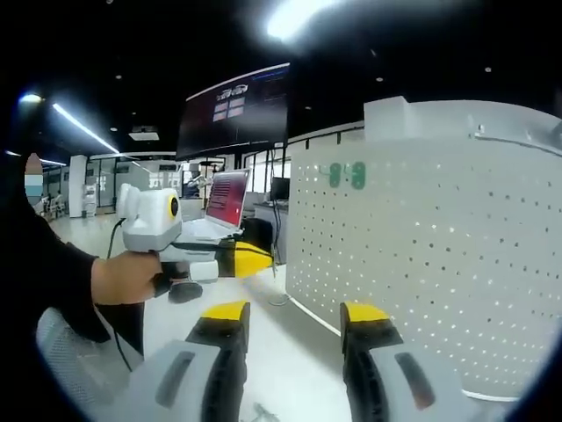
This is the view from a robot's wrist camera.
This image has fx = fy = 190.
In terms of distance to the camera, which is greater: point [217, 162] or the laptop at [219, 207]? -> point [217, 162]
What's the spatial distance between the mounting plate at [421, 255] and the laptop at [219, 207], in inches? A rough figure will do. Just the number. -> 31
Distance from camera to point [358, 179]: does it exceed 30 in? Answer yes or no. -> No
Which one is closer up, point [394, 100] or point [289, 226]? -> point [289, 226]
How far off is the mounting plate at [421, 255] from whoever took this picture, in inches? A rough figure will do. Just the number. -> 8
